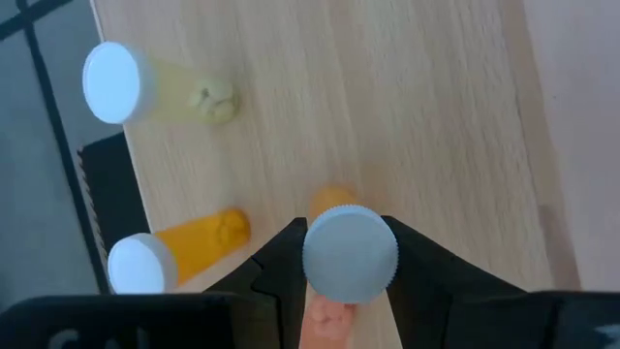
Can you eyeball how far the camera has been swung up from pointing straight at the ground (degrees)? 20 degrees.
